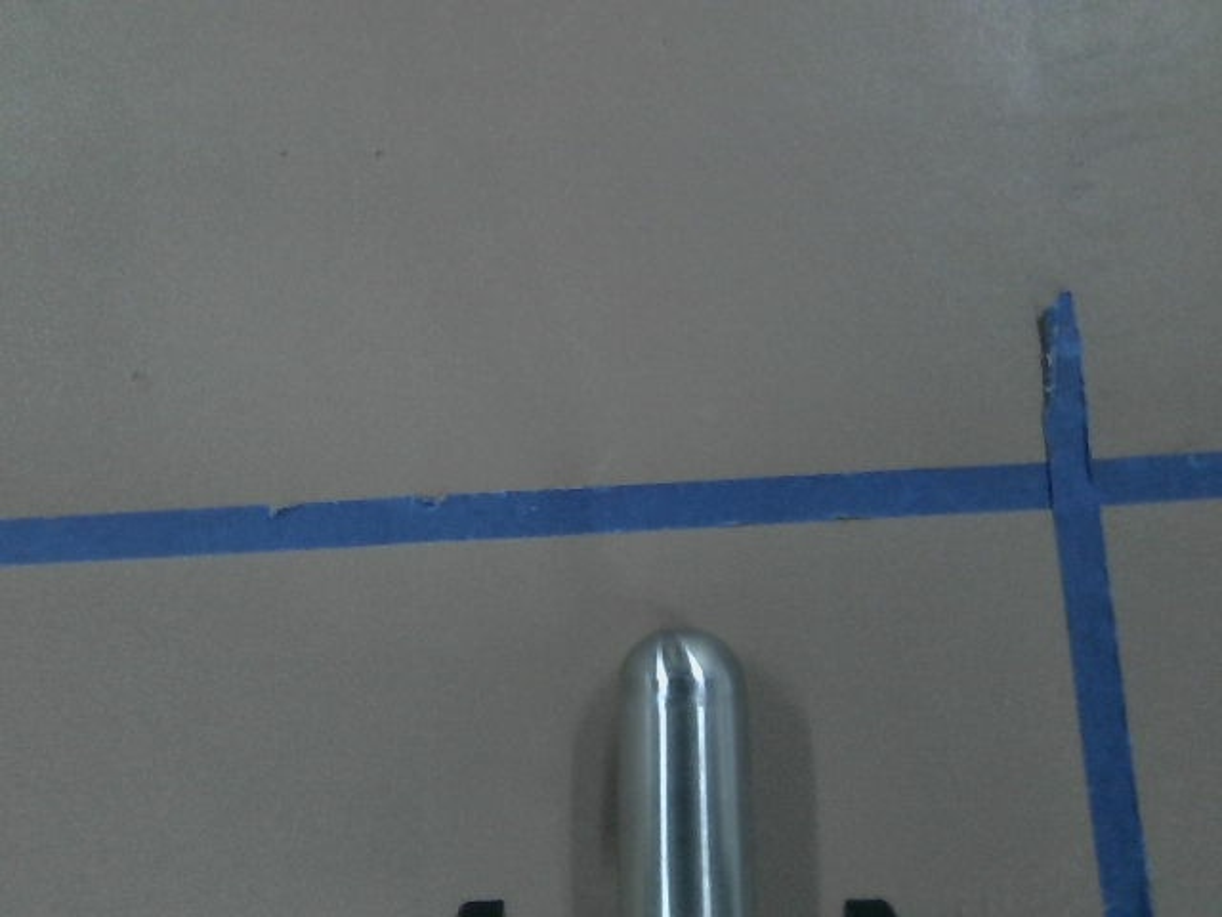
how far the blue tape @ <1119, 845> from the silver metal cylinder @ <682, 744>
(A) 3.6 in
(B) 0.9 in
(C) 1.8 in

A

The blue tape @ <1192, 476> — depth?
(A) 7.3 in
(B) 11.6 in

A

